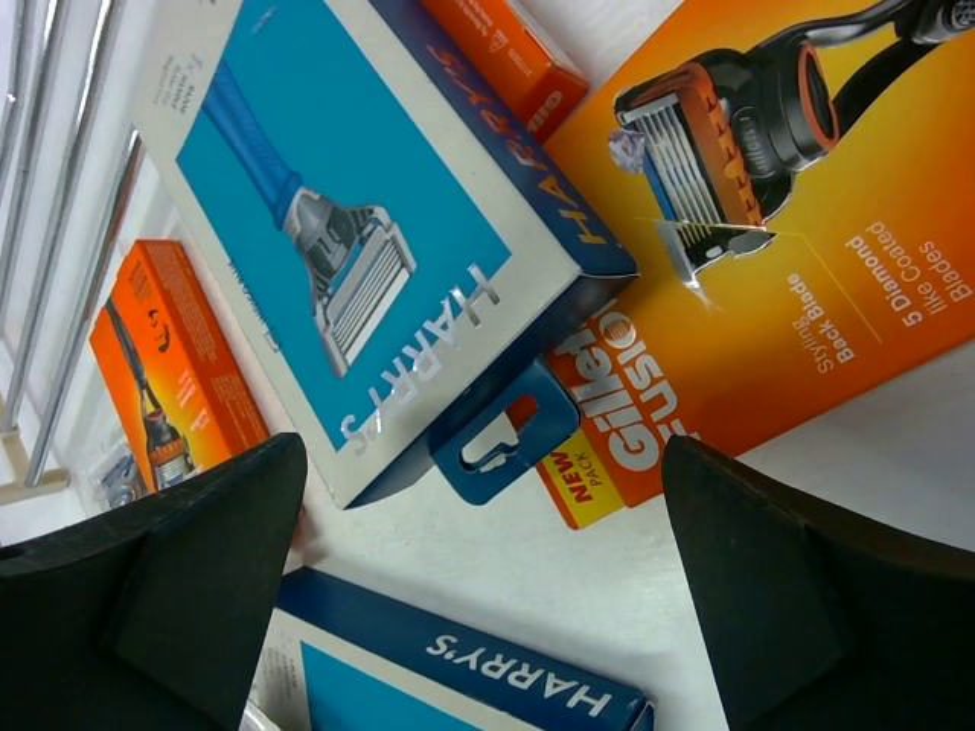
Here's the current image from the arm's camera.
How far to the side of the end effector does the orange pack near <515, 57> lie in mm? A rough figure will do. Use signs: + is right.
12
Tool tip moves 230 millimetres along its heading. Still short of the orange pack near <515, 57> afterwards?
Nope.
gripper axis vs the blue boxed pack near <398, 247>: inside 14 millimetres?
Nope.
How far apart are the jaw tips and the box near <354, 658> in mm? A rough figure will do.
144
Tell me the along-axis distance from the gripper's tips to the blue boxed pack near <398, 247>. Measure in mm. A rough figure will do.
45
